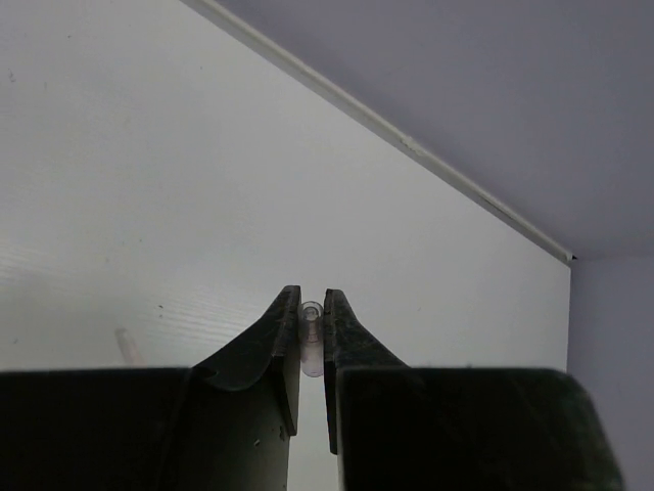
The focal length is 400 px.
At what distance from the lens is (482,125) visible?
19.09 inches

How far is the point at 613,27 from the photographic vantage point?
0.323 m

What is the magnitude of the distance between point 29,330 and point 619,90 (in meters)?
0.544

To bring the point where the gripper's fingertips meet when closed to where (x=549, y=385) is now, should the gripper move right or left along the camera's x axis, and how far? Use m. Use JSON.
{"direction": "right", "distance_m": 0.024}

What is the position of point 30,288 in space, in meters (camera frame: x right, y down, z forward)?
(-0.207, 0.026, 0.273)

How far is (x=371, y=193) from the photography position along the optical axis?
19.07 inches

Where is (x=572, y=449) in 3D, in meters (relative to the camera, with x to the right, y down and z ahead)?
(0.018, 0.015, 0.030)

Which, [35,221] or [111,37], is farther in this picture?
[111,37]

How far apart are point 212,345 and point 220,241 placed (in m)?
0.091

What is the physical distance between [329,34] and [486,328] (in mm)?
463

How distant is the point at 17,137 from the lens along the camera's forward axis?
0.907ft

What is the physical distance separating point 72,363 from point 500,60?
1.472ft

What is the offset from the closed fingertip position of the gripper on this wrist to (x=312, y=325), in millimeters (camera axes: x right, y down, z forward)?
(0, 7, -22)

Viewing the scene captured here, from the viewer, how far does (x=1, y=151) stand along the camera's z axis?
27.0 centimetres

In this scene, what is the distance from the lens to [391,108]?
494mm

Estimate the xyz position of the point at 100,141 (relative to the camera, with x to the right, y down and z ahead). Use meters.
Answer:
(-0.178, -0.085, 0.308)

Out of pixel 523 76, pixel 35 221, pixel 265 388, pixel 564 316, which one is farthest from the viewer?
pixel 564 316

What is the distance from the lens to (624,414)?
71.1cm

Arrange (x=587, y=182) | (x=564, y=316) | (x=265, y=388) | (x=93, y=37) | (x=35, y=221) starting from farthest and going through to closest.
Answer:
(x=564, y=316)
(x=587, y=182)
(x=93, y=37)
(x=35, y=221)
(x=265, y=388)

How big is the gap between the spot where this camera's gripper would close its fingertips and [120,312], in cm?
22.3

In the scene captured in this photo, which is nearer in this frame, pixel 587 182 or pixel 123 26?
pixel 123 26

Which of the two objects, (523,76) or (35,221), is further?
(523,76)

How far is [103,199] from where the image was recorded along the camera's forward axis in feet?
1.004

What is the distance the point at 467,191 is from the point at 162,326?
0.479 m

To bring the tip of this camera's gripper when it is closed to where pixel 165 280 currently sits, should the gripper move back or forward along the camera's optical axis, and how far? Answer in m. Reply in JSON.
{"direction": "forward", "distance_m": 0.179}

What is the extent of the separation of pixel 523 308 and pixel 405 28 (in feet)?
1.671

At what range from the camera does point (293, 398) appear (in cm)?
9.5
